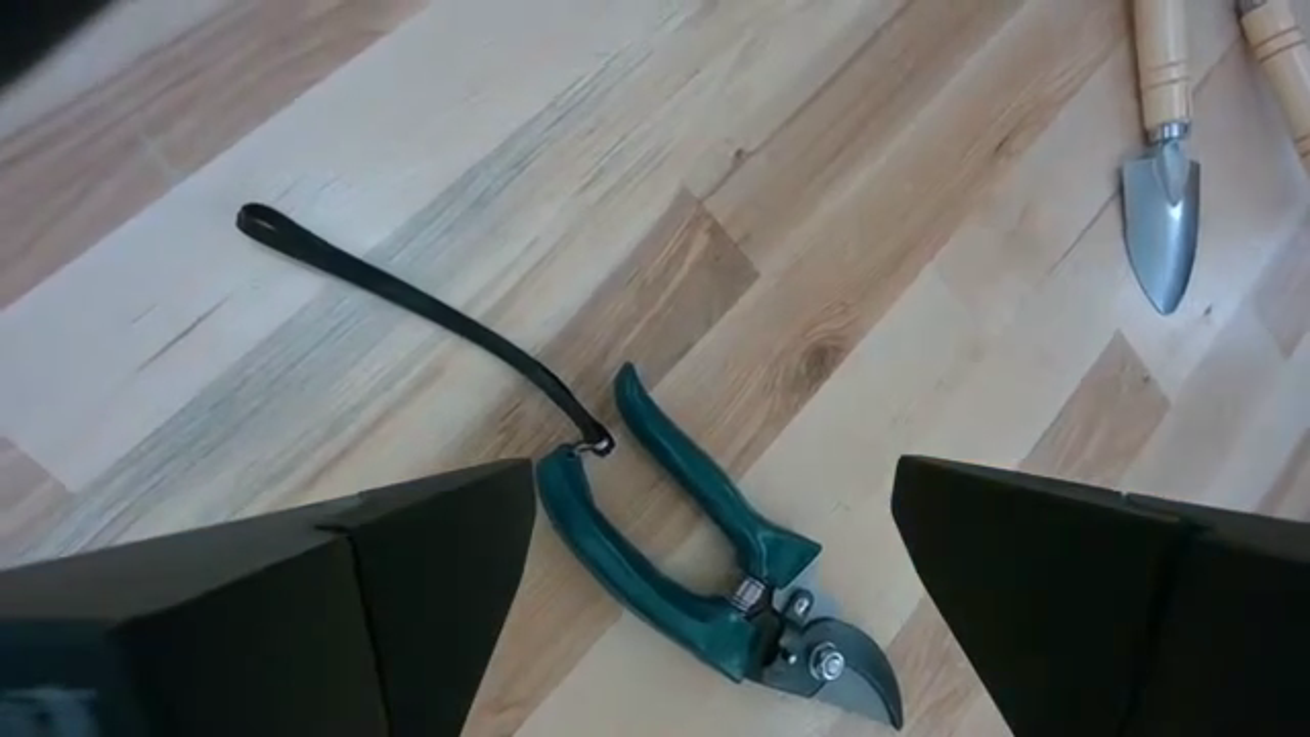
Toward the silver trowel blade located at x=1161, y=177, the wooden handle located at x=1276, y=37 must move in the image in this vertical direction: down.
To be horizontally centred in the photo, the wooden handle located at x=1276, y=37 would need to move left.
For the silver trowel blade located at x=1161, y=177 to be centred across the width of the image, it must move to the left.
